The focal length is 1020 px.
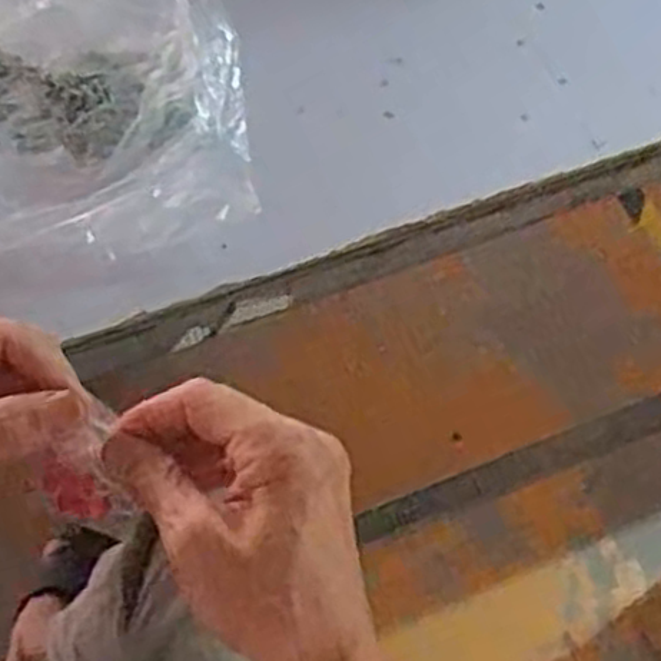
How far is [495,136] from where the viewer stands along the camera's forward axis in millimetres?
690

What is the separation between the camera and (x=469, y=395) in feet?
4.596

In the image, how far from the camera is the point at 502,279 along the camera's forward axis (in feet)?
4.651

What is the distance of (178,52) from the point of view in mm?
643

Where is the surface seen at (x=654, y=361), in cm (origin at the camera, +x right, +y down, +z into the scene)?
(48.2, 4.5, 154.5)

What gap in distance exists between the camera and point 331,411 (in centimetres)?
134.0

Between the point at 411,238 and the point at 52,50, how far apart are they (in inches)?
11.31

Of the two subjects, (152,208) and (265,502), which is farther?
(152,208)

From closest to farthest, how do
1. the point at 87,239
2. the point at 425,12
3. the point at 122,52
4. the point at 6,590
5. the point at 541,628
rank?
the point at 87,239 < the point at 122,52 < the point at 425,12 < the point at 6,590 < the point at 541,628

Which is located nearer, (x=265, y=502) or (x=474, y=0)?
(x=265, y=502)

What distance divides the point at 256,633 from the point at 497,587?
102.0 cm

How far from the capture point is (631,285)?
5.718ft

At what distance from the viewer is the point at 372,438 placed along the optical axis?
1.372 meters

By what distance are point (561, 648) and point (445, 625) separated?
14.6 cm

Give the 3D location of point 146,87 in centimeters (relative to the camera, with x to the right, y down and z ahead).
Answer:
(-11.7, -15.5, 64.2)

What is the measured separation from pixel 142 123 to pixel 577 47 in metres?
0.318

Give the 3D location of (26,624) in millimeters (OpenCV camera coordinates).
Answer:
(-306, 295, 1021)

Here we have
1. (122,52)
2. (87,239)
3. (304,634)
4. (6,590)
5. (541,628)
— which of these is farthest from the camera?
(541,628)

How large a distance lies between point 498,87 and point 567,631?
83.1 centimetres

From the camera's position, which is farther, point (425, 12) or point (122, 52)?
point (425, 12)

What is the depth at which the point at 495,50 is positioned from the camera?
730mm

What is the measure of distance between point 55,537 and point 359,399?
0.434 m

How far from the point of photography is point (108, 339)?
0.590 meters
